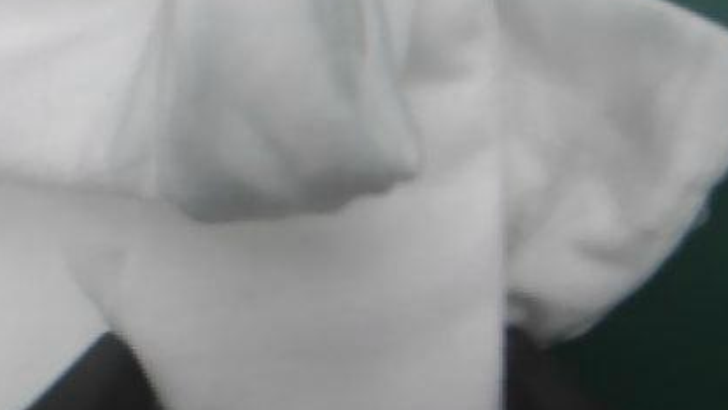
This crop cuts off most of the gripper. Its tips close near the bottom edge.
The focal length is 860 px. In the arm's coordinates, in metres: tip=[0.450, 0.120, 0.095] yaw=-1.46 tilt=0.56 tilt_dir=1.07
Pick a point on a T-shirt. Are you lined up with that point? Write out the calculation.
T-shirt: pixel (2, 90)
Spot straight below the gripper: (307, 391)
Offset right in the picture ~ -0.043 m
Offset up in the picture ~ 0.041 m
Picture right, in the arm's axes = (cos(yaw), sin(yaw)) = (cos(-1.46), sin(-1.46)) = (0.111, -0.994)
Picture up, in the arm's axes = (-sin(yaw), cos(yaw)) = (0.994, 0.111)
Move = offset right * picture right + offset up * picture up = -0.043 * (0.111, -0.994) + 0.041 * (0.994, 0.111) = (0.036, 0.047) m
New position = tip + move = (0.450, 0.120) + (0.036, 0.047) = (0.486, 0.167) m
Length of the move = sqrt(0.036**2 + 0.047**2) = 0.059 m
Lined up (within 0.02 m)? 0.059 >= 0.02, so no
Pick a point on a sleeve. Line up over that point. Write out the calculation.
Sleeve: pixel (636, 98)
Spot straight below the gripper: (307, 391)
Offset right in the picture ~ 0.041 m
Offset up in the picture ~ 0.042 m
Picture right, in the arm's axes = (cos(yaw), sin(yaw)) = (cos(-1.46), sin(-1.46)) = (0.111, -0.994)
Picture up, in the arm's axes = (-sin(yaw), cos(yaw)) = (0.994, 0.111)
Move = offset right * picture right + offset up * picture up = 0.041 * (0.111, -0.994) + 0.042 * (0.994, 0.111) = (0.046, -0.036) m
New position = tip + move = (0.450, 0.120) + (0.046, -0.036) = (0.496, 0.084) m
Length of the move = sqrt(0.046**2 + (-0.036)**2) = 0.058 m
Lined up already (within 0.02 m)? 0.058 >= 0.02, so no
